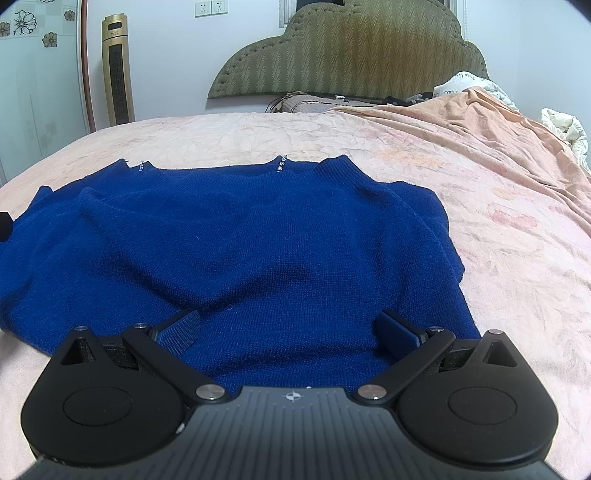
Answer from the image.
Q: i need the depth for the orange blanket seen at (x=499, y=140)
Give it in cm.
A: 45.3 centimetres
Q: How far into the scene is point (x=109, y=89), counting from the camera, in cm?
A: 90.5 centimetres
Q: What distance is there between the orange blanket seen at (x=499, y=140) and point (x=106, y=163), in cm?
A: 78.1 centimetres
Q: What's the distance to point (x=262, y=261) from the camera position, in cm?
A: 15.3 centimetres
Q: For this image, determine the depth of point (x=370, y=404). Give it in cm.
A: 5.3 centimetres
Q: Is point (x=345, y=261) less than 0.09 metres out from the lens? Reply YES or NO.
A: NO
